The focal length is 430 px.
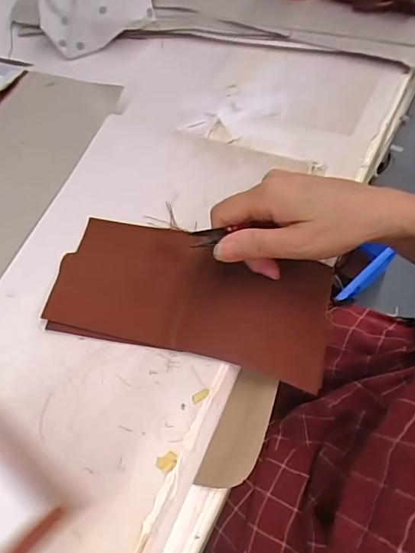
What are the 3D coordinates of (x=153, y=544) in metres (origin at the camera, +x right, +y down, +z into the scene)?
(-0.036, 0.177, 0.264)

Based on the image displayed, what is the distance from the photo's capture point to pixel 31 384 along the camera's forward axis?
0.33 m

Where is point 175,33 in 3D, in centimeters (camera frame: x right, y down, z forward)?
(-4.1, -29.4, 57.7)

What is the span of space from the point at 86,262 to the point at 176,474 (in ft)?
0.66

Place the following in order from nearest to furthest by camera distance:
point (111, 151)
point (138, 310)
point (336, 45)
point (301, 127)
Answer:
1. point (138, 310)
2. point (111, 151)
3. point (301, 127)
4. point (336, 45)

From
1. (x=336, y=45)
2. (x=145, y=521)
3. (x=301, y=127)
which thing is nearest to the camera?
(x=145, y=521)

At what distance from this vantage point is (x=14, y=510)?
0.13 metres

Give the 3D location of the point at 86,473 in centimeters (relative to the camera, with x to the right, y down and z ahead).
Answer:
(-8.6, 14.0, 28.7)

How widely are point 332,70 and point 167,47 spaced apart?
0.20 m

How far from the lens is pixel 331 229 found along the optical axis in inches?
12.37

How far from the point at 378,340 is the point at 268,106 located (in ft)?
1.01

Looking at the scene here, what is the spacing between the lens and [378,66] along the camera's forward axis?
0.51 meters

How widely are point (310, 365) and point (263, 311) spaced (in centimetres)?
5.6

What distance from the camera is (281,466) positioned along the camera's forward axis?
0.48 metres

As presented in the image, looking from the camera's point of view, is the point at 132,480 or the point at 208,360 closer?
the point at 132,480

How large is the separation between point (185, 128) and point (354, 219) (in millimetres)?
239

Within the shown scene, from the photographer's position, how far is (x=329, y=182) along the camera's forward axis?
0.33m

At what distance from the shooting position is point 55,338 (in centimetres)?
34.8

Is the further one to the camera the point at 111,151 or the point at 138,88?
the point at 138,88

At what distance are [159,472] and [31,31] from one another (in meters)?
0.58

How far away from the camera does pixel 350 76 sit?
0.50 m

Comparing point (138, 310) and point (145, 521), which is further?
point (138, 310)

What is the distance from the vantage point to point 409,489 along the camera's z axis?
266 millimetres
